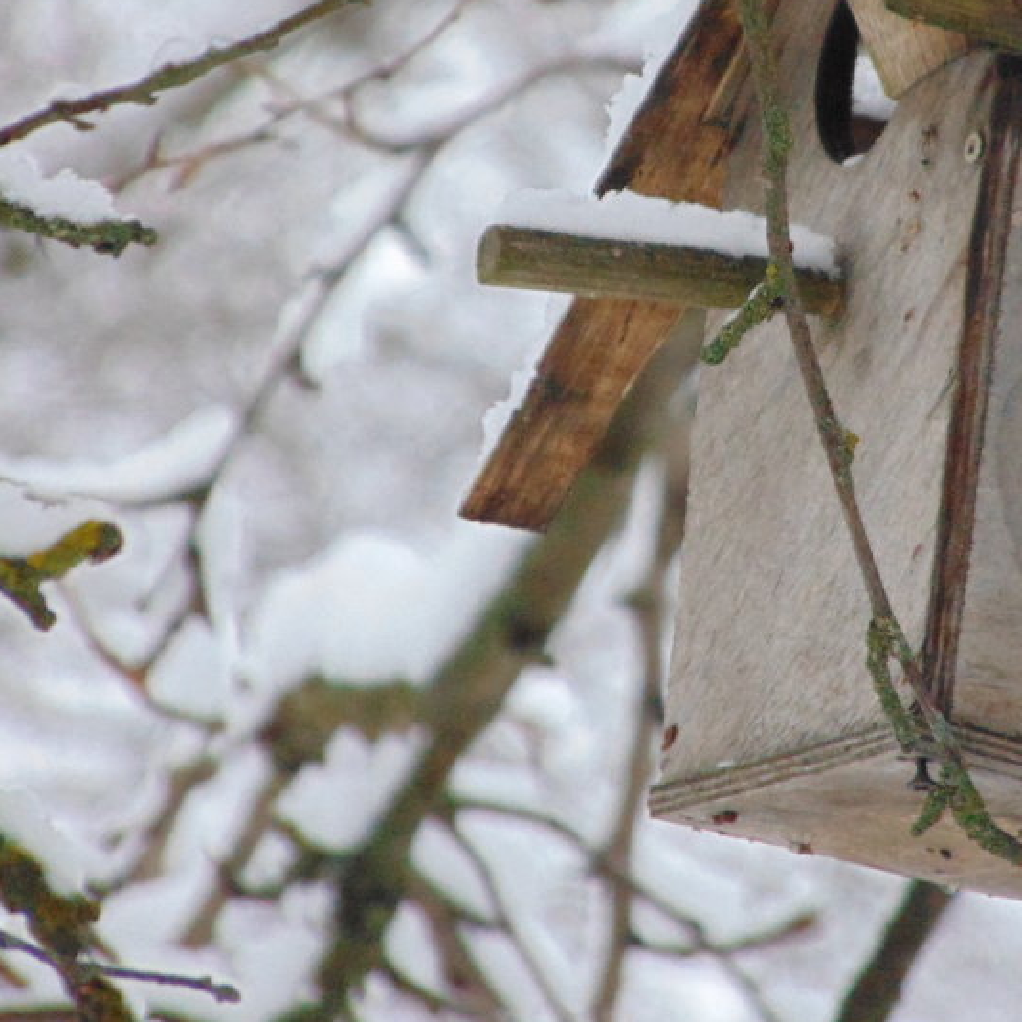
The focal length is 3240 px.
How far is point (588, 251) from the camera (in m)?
0.826
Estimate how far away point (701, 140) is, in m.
0.992
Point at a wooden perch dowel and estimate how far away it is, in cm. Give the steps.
Pixel: (634, 270)
Opposite edges: (479, 255), (843, 291)
Size in pixels = √((843 − 479)² + (291 − 255)²) = 366 px
True size ≈ 9.4 cm
Depth = focal length × true size ÷ size in pixels = 3240 × 9.4 ÷ 366 = 83.2 cm
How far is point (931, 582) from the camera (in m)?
0.760
